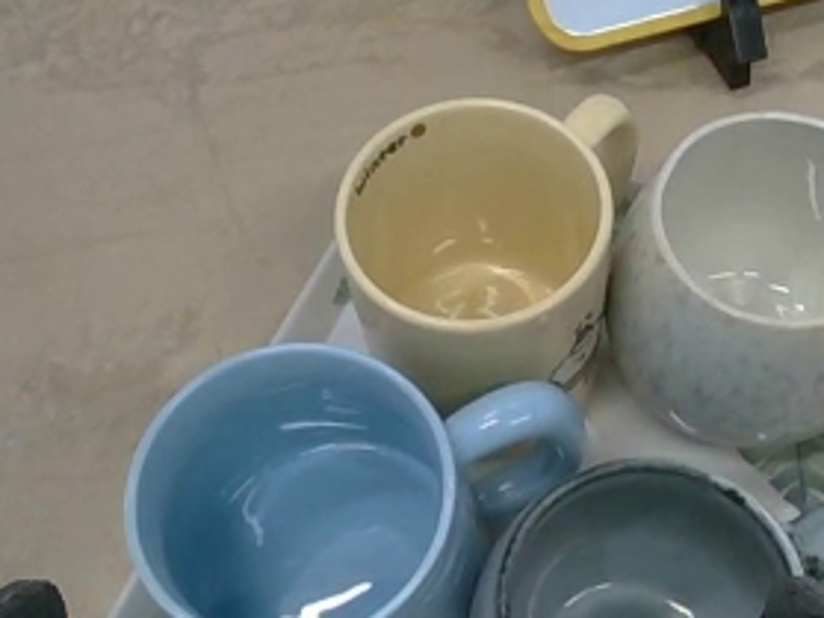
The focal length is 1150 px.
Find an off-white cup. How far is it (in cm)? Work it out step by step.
Location: (474, 220)
Endpoints: (481, 100), (492, 390)
Size in the image = √((492 - 481)² + (390 - 100)²) = 290 px
True size ≈ 8.8 cm
Depth = focal length · true size / size in the image = 1150 · 8.8 / 290 = 34.9 cm
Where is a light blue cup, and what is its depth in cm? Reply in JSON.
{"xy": [302, 507], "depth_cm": 37.9}
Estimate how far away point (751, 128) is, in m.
0.354
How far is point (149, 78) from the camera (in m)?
0.484
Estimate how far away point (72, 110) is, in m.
0.478
